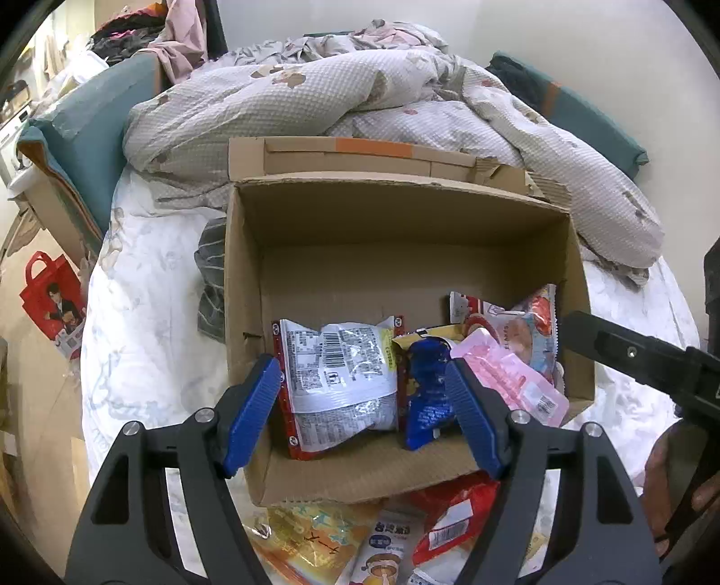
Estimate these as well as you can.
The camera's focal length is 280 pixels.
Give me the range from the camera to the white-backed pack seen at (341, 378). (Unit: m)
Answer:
0.188 m.
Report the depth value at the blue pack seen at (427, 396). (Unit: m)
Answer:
0.199 m.
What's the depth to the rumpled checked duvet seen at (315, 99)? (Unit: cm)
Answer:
29.6 cm.
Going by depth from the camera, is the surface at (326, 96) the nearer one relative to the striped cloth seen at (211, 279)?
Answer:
No.
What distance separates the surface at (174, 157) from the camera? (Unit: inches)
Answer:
11.5 in.
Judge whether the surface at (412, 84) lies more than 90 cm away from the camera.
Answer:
No.
